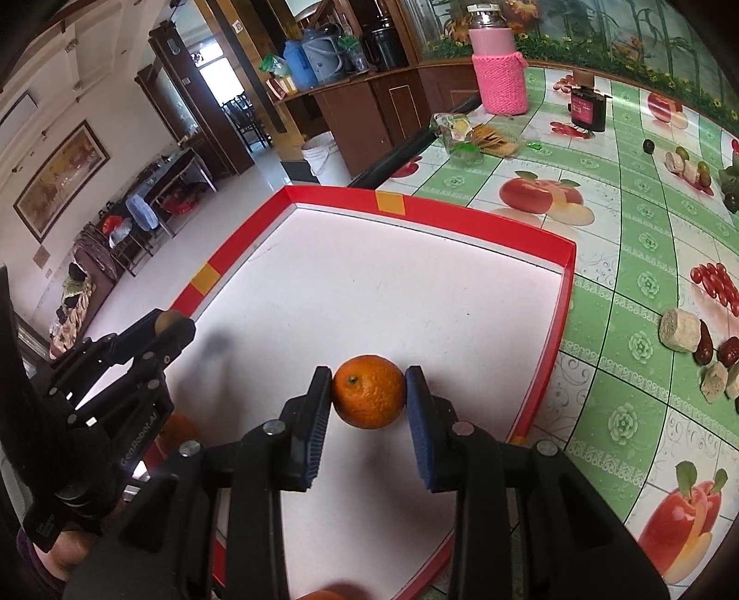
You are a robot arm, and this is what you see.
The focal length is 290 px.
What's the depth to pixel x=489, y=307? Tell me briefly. The camera sees pixel x=489, y=307 at a depth of 15 cm.
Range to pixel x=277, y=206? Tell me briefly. The camera is separated from pixel x=277, y=206 by 26 cm.
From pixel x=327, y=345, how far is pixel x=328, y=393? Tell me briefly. Between pixel x=327, y=345 and pixel x=328, y=393, the distance is 6 cm.
